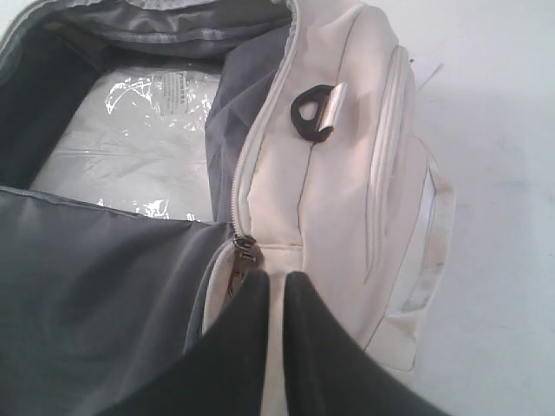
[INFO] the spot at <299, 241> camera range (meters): 0.225
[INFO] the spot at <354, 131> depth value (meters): 0.277
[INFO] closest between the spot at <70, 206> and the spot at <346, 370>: spot at <346, 370>
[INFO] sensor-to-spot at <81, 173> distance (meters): 0.442
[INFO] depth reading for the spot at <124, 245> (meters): 0.328
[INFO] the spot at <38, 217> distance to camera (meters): 0.360
